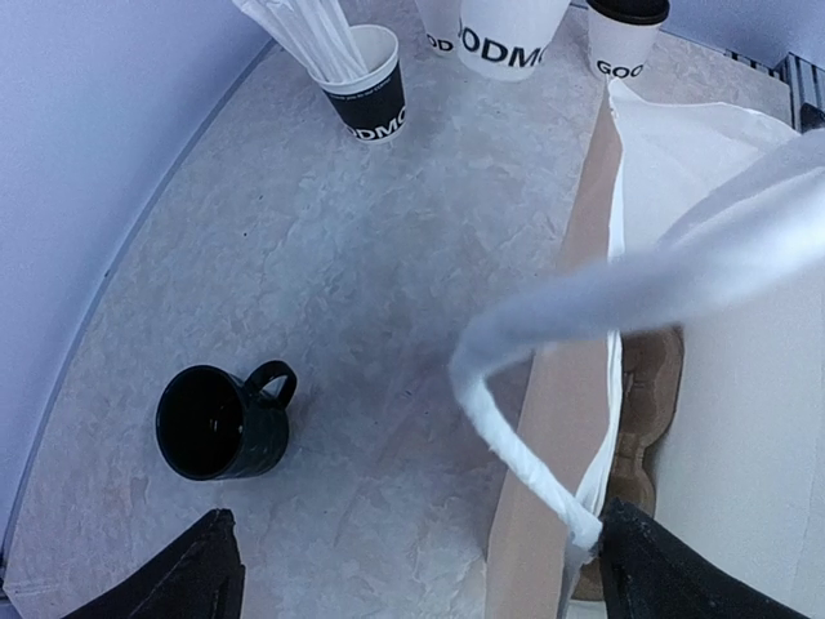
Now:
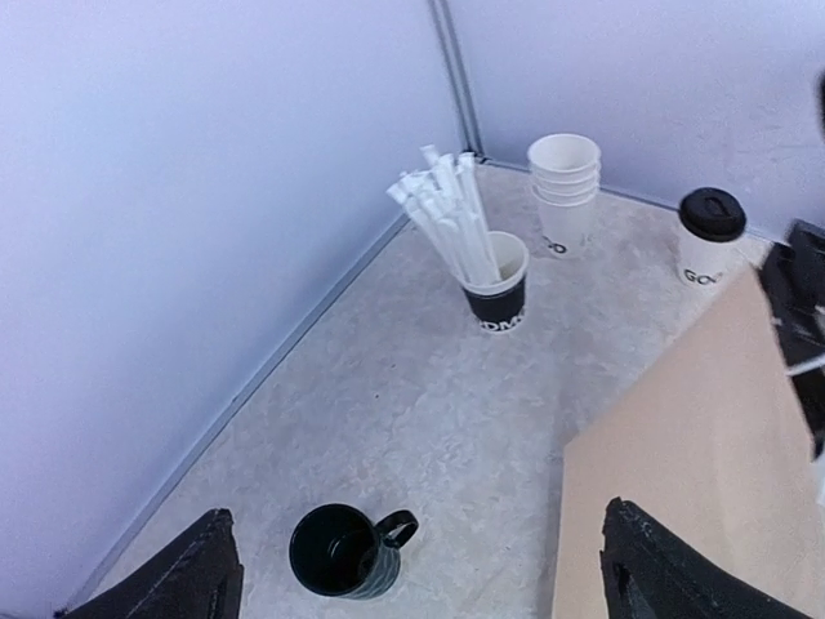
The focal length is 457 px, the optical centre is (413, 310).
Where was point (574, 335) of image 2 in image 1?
[467, 137]
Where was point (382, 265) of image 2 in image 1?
[246, 93]
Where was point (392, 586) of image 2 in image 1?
[283, 455]
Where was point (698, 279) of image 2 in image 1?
[613, 71]
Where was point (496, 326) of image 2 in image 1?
[373, 134]
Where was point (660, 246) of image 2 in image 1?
[567, 41]
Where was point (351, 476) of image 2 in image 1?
[225, 331]
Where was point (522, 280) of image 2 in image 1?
[395, 75]
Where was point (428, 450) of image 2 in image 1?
[305, 287]
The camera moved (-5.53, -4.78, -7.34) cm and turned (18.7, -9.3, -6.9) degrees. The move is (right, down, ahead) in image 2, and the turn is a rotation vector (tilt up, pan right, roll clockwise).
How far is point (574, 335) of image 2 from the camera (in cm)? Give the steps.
In image 1: (467, 137)
Lens distortion: too large to triangulate
Estimated depth ≈ 54.0 cm
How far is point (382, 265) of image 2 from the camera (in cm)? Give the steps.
In image 1: (246, 93)
Lens distortion: too large to triangulate
Estimated depth ≈ 71.5 cm
